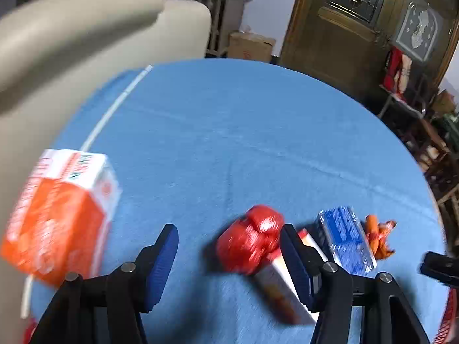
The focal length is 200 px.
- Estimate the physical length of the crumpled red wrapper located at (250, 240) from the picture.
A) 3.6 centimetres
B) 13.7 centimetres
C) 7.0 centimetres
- C
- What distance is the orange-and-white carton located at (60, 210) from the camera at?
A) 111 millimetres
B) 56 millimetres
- A
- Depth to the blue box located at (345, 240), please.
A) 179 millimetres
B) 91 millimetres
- A
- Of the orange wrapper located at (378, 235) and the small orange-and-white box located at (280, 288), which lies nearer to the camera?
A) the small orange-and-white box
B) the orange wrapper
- A
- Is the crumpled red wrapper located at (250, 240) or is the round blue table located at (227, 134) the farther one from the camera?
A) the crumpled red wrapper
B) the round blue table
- B
